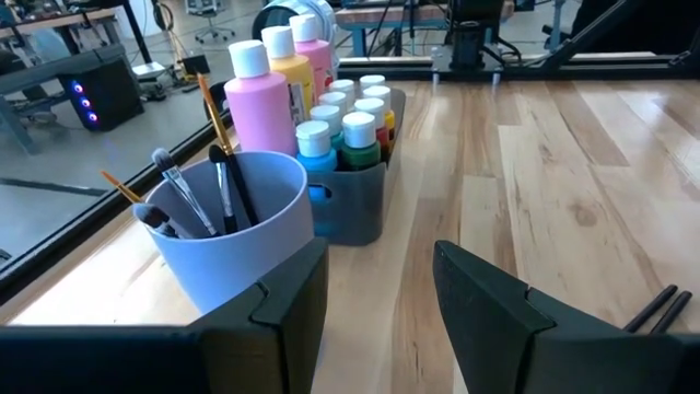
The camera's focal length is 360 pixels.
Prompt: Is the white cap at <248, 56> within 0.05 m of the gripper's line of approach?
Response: no

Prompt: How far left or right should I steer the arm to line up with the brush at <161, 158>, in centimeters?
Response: For the brush at <161, 158>: 9.9 cm left.

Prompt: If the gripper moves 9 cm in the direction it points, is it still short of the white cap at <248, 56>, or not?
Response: yes

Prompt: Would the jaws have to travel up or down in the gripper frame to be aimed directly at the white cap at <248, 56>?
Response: It's up in the gripper's frame.

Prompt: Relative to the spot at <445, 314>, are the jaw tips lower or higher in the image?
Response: The jaw tips are higher in the image.

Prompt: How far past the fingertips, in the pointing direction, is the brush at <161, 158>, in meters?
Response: It's 0.063 m.

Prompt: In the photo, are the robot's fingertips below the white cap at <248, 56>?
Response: Yes.

